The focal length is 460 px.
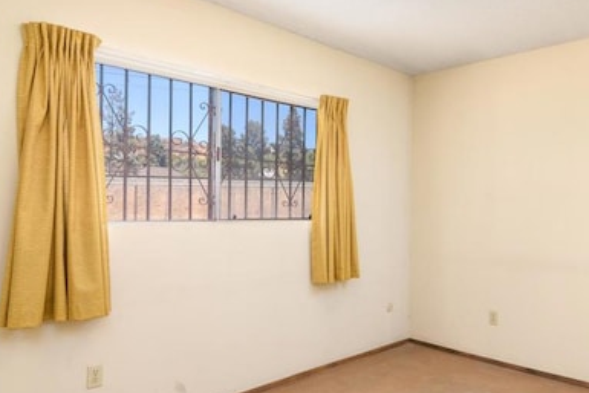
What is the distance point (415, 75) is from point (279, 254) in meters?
2.21

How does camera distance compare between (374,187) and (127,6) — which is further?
(374,187)

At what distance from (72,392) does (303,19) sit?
2.54 meters

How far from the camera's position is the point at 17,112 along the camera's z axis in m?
2.37

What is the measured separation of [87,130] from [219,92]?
2.89ft

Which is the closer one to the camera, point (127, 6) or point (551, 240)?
point (127, 6)

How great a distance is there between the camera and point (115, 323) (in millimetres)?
2601

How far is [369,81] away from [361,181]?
0.86 metres

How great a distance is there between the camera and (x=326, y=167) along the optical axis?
11.3ft

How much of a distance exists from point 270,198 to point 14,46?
5.31ft

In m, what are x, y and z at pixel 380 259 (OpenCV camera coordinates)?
(0.78, 0.56, 3.96)

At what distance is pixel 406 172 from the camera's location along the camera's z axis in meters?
4.21

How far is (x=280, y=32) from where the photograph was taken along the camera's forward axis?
332 cm

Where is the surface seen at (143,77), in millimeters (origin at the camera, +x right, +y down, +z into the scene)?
(-831, -674, 2805)

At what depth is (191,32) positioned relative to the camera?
115 inches

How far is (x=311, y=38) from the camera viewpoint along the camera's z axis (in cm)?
347

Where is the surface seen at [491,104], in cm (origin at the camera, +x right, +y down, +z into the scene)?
(165, -77, 361)

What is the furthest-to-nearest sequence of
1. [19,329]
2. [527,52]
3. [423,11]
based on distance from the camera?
[527,52], [423,11], [19,329]

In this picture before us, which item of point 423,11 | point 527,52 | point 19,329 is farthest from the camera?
point 527,52

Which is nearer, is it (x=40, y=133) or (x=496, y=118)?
(x=40, y=133)

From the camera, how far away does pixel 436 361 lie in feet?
11.9

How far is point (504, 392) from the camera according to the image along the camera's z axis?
291 cm

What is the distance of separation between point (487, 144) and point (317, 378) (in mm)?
2314
